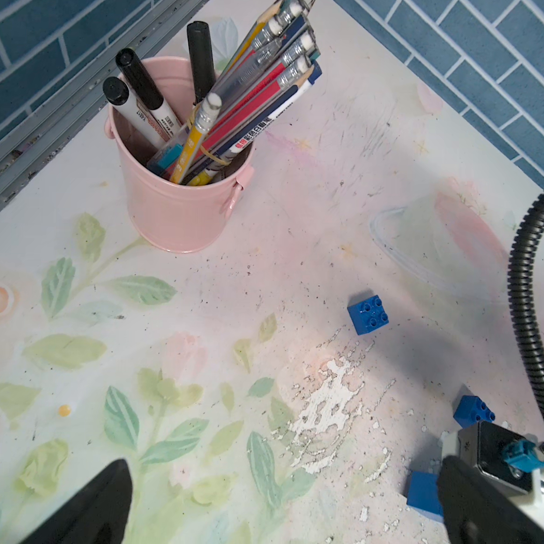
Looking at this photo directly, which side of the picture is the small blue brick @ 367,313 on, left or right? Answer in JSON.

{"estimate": "right"}

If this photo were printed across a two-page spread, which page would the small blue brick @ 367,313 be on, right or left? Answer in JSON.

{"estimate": "right"}

